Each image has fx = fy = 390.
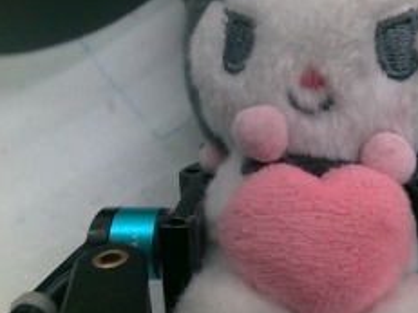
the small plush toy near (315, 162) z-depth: 5.9 cm.
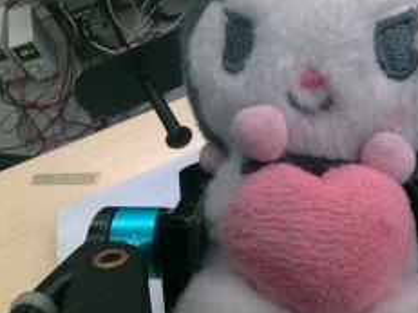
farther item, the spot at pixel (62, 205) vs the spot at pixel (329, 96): The spot at pixel (62, 205).
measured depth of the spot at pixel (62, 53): 153.4 cm.
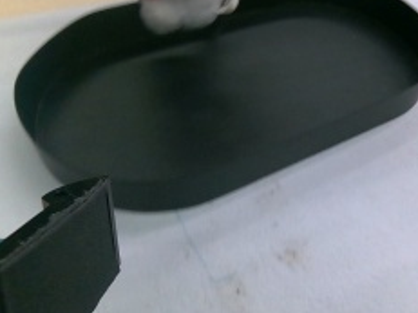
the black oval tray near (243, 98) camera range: 27.5 cm.
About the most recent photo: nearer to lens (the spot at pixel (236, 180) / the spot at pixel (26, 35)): The spot at pixel (236, 180).
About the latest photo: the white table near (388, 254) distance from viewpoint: 20.2 cm.
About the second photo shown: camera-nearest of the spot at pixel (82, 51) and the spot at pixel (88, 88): The spot at pixel (88, 88).
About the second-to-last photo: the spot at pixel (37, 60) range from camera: 142.8 cm.
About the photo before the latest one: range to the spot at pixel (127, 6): 154.3 cm.
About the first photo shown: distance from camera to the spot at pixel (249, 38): 6.1 cm.
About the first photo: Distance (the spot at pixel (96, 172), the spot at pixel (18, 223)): 2.4 cm.
